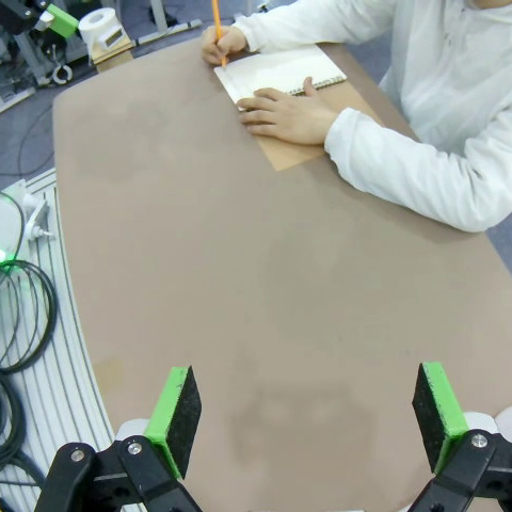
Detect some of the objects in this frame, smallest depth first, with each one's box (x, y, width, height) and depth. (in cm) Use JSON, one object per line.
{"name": "brown paper sheet", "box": [257, 81, 124, 90], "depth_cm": 58.5}
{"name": "spiral notebook", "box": [214, 46, 133, 56], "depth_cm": 65.6}
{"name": "white tape roll", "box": [79, 7, 42, 42], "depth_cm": 132.1}
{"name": "wooden block", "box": [96, 50, 37, 23], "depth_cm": 147.1}

